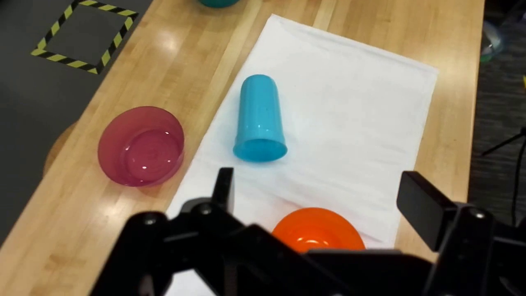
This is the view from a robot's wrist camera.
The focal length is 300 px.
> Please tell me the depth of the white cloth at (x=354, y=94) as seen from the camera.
That's 20 in.
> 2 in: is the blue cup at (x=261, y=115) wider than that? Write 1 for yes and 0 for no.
1
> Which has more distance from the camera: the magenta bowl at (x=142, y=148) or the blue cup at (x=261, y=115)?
The magenta bowl, by depth.
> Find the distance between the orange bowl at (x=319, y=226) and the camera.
Maybe 15 in.
